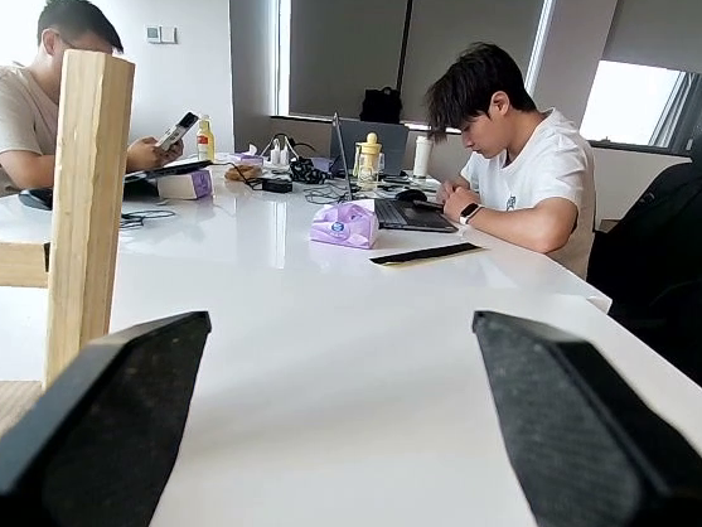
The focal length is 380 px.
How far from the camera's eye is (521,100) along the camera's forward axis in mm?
960

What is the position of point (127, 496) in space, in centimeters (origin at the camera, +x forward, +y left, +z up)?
(6.4, 3.9, -4.1)

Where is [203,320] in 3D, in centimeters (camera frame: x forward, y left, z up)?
(9.8, 3.8, -1.5)

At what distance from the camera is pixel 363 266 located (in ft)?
2.032

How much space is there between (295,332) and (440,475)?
216 mm

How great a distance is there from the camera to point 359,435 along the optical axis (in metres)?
0.277

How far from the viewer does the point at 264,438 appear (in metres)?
0.267

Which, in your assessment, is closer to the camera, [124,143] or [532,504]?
[532,504]

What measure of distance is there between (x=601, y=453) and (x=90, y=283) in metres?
0.232

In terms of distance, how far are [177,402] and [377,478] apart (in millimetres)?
203

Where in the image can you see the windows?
[629,100]

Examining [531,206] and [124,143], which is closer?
[124,143]

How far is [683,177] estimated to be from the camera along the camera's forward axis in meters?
1.097

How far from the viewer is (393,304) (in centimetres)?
49.9

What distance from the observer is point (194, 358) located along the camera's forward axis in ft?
0.302

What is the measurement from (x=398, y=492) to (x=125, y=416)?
8.59 inches

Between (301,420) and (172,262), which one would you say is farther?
(172,262)

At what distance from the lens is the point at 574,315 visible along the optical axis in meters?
0.508
